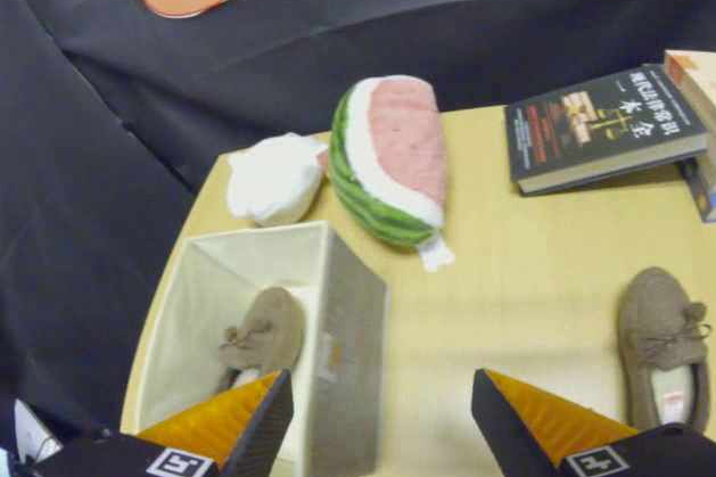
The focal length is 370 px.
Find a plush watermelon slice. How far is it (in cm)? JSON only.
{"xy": [388, 159], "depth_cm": 42.1}
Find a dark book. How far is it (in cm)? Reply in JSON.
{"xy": [599, 125], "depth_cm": 41.3}
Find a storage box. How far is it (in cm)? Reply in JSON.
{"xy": [338, 336], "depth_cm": 30.9}
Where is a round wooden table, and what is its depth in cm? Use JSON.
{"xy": [519, 302], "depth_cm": 39.2}
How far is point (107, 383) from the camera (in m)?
0.698
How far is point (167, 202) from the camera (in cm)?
97.4
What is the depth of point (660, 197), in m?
0.401
